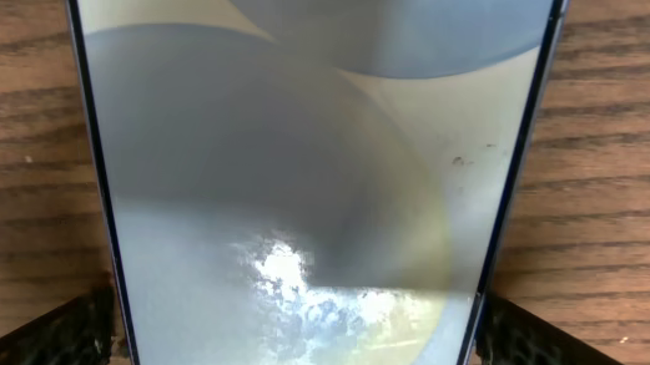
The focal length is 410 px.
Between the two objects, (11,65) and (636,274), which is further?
(636,274)

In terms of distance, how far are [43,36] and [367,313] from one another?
8.3cm

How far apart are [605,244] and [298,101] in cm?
7.4

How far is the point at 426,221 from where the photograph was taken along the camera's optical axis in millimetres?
80

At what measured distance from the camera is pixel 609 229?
0.294 ft

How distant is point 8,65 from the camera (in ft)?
0.226

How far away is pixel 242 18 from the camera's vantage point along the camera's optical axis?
61 millimetres

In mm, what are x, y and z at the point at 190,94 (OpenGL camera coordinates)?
(-23, 15, -66)

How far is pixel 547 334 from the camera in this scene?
79 millimetres

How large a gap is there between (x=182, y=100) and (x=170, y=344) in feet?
0.184

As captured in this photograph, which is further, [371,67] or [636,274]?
[636,274]

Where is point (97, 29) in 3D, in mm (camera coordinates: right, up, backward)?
(-36, 24, -61)

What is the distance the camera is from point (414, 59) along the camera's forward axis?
0.217ft

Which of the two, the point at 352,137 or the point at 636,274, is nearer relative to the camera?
the point at 352,137

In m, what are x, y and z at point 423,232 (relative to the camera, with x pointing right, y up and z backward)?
(0.019, -0.010, -0.081)

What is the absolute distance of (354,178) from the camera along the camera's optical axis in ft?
0.247

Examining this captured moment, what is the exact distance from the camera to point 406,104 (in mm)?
69

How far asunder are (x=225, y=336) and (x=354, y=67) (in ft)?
0.209

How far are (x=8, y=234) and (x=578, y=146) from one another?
4.70 inches

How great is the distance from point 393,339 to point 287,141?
52mm

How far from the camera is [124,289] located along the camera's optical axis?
0.083 m
